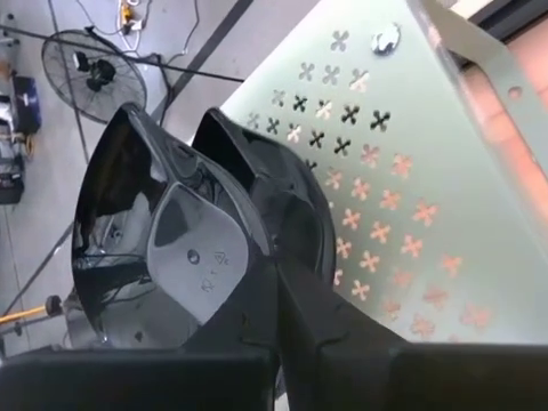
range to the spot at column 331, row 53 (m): 0.13
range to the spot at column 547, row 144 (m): 0.22
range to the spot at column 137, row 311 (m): 0.14
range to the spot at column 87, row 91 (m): 1.69
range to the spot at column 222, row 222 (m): 0.12
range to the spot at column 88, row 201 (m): 0.14
